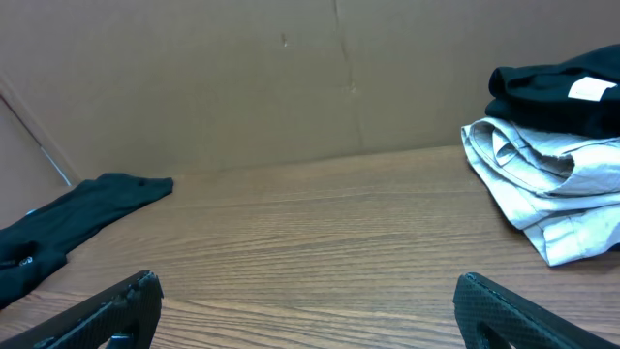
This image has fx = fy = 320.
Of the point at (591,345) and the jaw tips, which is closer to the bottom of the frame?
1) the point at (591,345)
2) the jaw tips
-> 1
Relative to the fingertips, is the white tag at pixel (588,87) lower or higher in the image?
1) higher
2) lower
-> 1
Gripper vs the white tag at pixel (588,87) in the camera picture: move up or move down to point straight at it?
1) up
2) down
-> 1
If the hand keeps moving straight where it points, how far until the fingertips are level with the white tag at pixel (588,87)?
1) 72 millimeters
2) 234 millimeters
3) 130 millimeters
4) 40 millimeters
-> 2
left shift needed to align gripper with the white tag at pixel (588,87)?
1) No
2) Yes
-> 1
